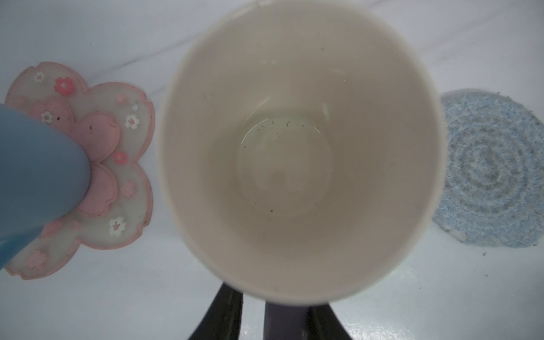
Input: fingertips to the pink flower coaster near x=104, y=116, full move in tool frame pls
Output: Left by 130 mm, then up by 52 mm, then forward by 89 mm.
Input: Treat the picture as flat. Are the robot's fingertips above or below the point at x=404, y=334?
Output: Above.
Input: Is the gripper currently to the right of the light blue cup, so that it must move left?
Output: Yes.
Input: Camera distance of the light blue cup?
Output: 110 mm.
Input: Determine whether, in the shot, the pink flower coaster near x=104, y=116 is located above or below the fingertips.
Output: Above.
